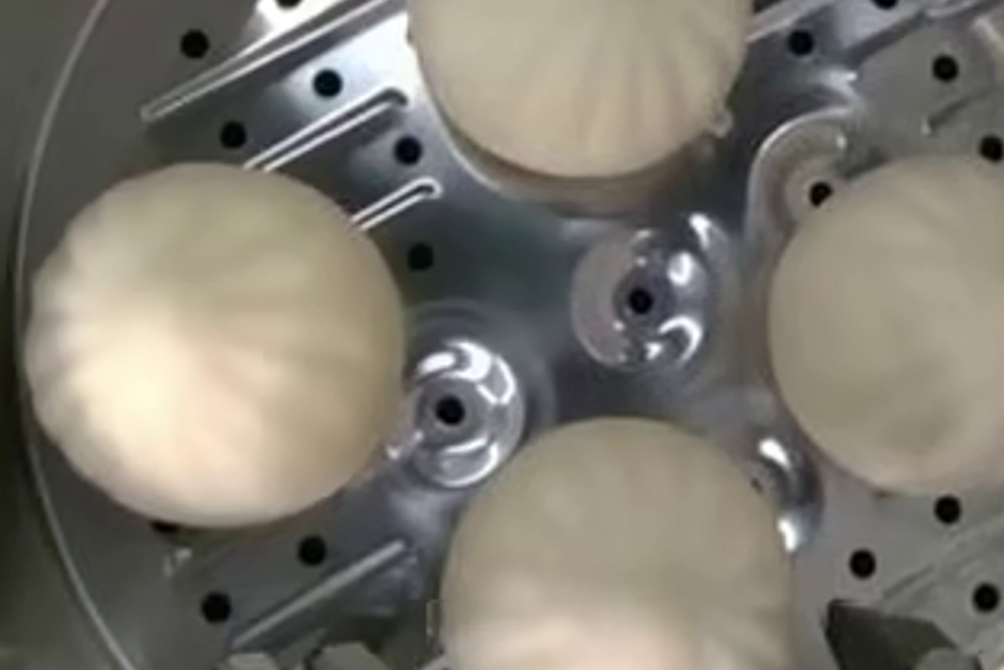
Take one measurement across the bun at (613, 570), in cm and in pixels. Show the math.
Real size ≈ 7.7 cm
Endpoints: (444, 570), (790, 570)
Apparent size = 790 - 444 = 346 px
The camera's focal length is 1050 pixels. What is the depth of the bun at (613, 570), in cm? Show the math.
Distance from the camera = focal length * real size / apparent size = 1050 * 7.7 / 346 = 23.4 cm
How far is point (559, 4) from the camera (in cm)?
21.1
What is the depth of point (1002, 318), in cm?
20.5
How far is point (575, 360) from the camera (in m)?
0.245
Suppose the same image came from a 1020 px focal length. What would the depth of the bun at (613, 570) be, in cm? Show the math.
Distance from the camera = focal length * real size / apparent size = 1020 * 7.7 / 346 = 22.7 cm
